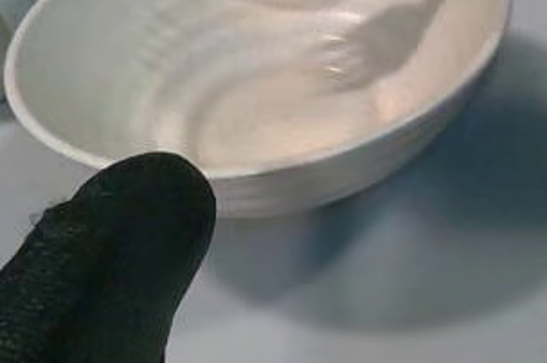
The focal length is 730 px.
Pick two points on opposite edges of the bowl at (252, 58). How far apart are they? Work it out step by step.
Physical size ≈ 14.1 cm
Edge pixels: (14, 111), (509, 1)
Size in pixels = √((509 − 14)² + (111 − 1)²) = 507 px
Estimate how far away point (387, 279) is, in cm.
21.9
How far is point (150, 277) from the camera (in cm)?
7.8
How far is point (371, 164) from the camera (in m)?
0.185
